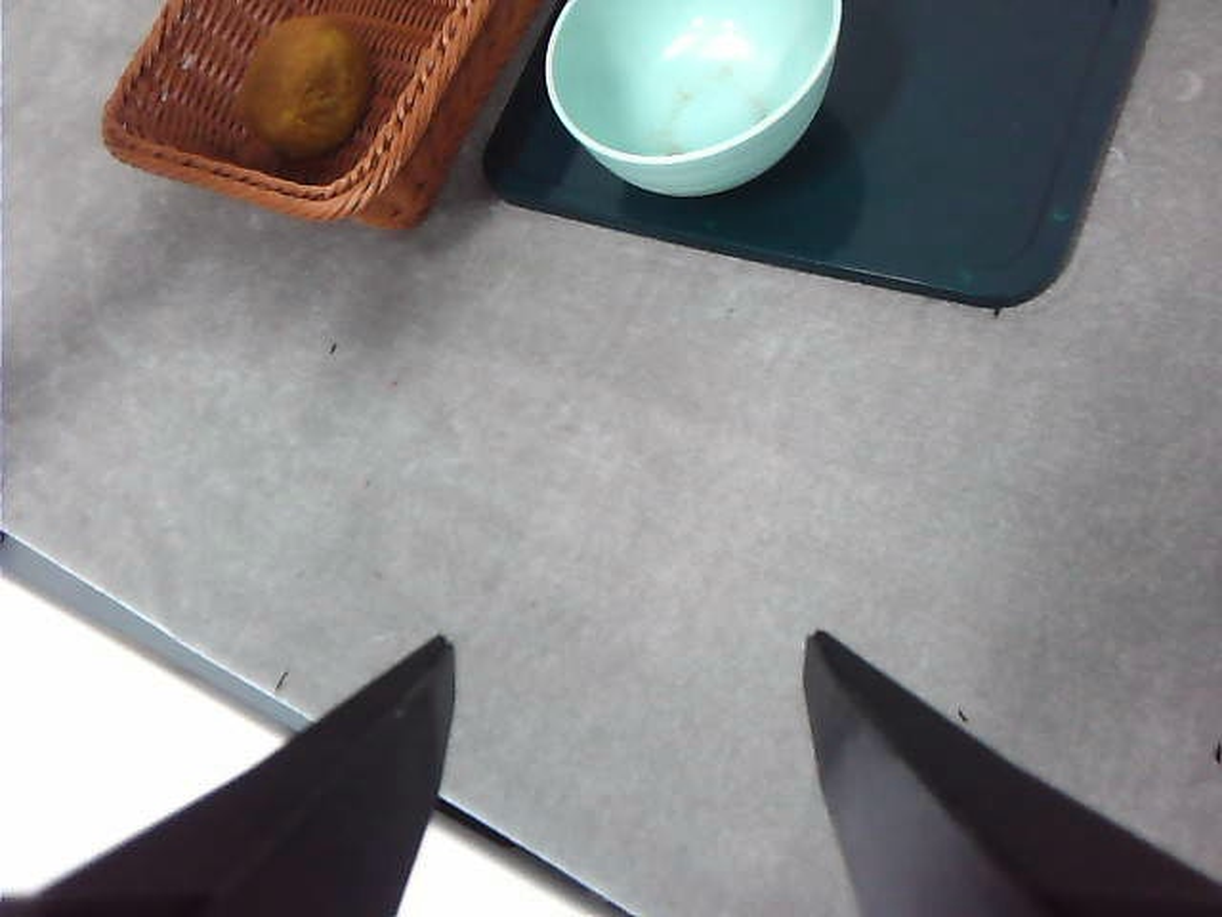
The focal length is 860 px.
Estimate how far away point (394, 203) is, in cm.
40.2
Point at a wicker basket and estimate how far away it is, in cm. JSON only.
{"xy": [440, 52], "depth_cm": 38.0}
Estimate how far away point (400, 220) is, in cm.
42.0
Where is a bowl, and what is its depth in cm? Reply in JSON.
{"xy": [684, 94], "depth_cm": 39.7}
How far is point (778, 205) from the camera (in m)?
0.371
